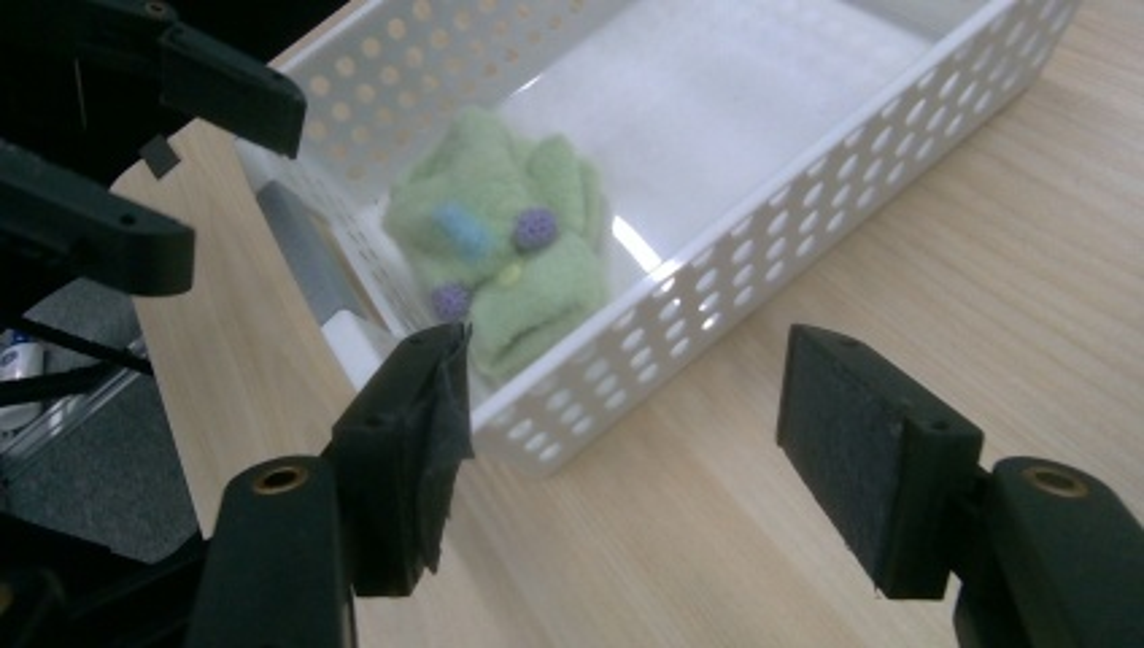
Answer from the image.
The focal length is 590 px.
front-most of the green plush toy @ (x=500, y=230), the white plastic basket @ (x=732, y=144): green plush toy
